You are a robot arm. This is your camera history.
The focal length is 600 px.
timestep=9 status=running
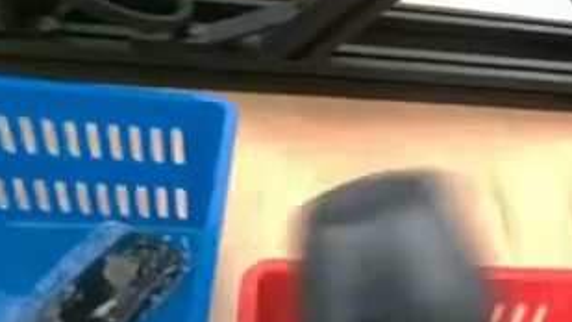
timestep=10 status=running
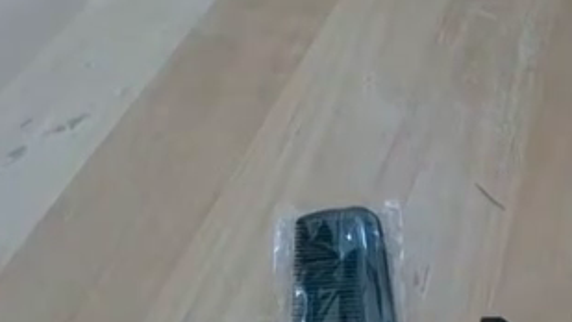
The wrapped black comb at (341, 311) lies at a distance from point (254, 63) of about 11.2 cm.
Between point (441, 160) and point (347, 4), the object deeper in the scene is point (347, 4).
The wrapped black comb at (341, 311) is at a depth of 17.0 cm.
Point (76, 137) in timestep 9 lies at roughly 22.4 cm from the camera.
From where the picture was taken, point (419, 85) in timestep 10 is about 22.9 cm away.
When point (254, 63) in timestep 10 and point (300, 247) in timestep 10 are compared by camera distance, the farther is point (254, 63) in timestep 10.
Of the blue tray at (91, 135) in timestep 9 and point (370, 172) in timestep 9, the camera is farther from point (370, 172) in timestep 9.
